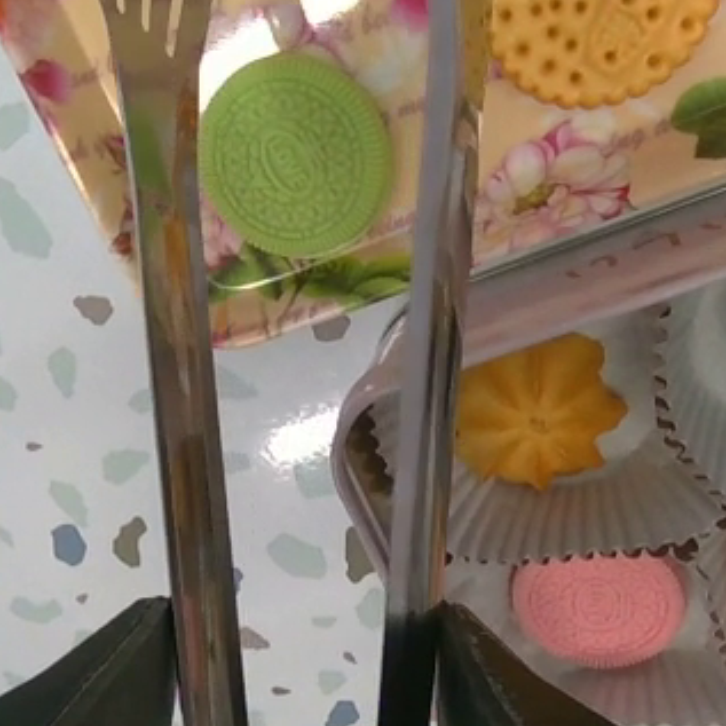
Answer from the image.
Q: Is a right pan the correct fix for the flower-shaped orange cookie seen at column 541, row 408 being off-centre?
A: yes
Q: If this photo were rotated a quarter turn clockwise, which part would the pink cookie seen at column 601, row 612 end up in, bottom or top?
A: bottom
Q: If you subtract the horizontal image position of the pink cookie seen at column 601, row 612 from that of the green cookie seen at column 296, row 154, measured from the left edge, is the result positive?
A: no
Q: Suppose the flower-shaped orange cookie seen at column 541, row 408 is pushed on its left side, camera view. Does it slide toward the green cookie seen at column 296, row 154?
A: no
